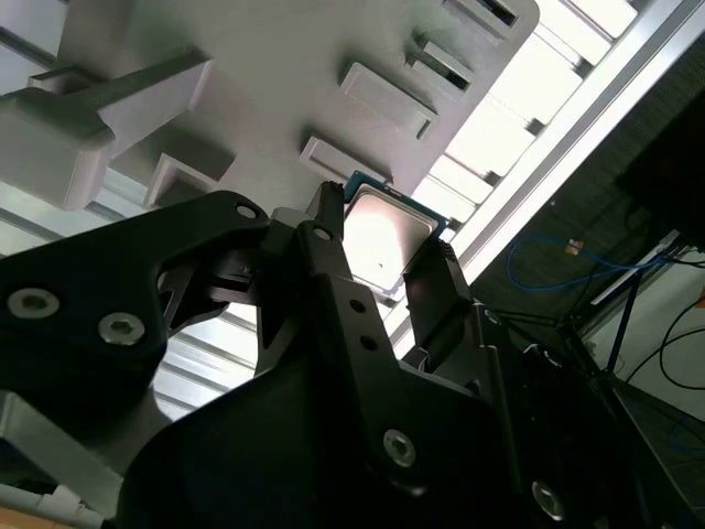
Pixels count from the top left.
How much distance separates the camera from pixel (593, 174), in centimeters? About 118.0 centimeters
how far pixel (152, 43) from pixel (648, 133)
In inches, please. About 49.5 inches
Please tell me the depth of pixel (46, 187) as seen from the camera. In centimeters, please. About 13.4 centimeters
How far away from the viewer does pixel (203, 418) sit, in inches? About 2.5 inches
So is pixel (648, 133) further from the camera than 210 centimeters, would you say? No
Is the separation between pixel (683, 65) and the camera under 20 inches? No
